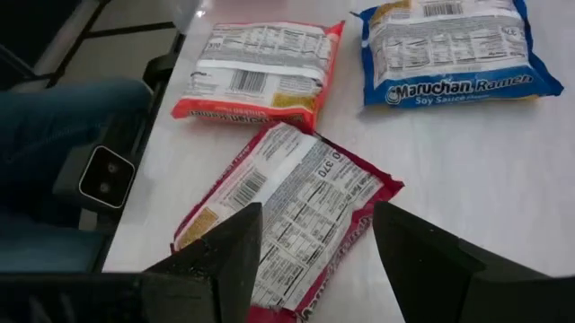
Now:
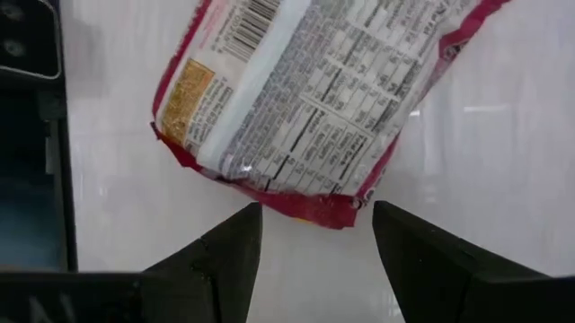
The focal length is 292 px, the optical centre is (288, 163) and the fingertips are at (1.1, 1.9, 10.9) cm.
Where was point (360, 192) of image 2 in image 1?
[298, 309]
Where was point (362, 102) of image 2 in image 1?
[301, 244]
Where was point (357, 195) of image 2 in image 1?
[296, 310]
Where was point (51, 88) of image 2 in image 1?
[109, 212]
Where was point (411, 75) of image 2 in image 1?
[332, 232]
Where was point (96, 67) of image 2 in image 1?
[146, 205]
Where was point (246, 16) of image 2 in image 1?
[243, 188]
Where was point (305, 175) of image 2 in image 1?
[261, 289]
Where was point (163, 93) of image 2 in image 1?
[184, 225]
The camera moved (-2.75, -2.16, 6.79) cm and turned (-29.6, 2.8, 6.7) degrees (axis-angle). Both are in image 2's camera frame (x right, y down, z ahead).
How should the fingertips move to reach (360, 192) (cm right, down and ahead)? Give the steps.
Match in image 1: (298, 309)
Lens distortion: small
With the camera's turn undone = (298, 309) rotated by (29.6, -2.8, -6.7) degrees = (290, 147)
Disparity in x = 290 - 360 = -70 px
Pixels from centre = 290 - 288 = 2 px
Depth = (focal length * move right - pixels from centre * move ahead) / disparity = (292 * (-2.75) - 2 * 6.79) / (-70) = (-803 - 13.58) / (-70) = -816.58 / (-70) = 11.7 cm
Right of the camera = (x - centre x) * depth / focal length = (360 - 288) * 11.7 / 292 = 2.9 cm
Down from the camera = (y - centre y) * depth / focal length = (192 - 163) * 11.7 / 292 = 1.2 cm
Offset = (right, down, depth) - fingertips = (2.9, 1.2, 11.7) - (1.1, 1.9, 10.9) = (1.8, -0.7, 0.8) cm
Between the fingers? maybe
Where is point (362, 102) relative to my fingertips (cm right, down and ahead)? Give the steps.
Match in image 1: (301, 244)
Lens distortion: small
With the camera's turn undone = (301, 244) rotated by (29.6, -2.8, -6.7) degrees = (287, 89)
Disparity in x = 287 - 362 = -75 px
Pixels from centre = 287 - 288 = -1 px
Depth = (focal length * move right - pixels from centre * move ahead) / disparity = (292 * (-2.75) - (-1) * 6.79) / (-75) = (-803 - (-6.79)) / (-75) = -796.21 / (-75) = 10.6 cm
Right of the camera = (x - centre x) * depth / focal length = (362 - 288) * 10.6 / 292 = 2.7 cm
Down from the camera = (y - centre y) * depth / focal length = (102 - 163) * 10.6 / 292 = -2.2 cm
Offset = (right, down, depth) - fingertips = (2.7, -2.2, 10.6) - (1.1, 1.9, 10.9) = (1.6, -4.1, -0.3) cm
Between the fingers? no
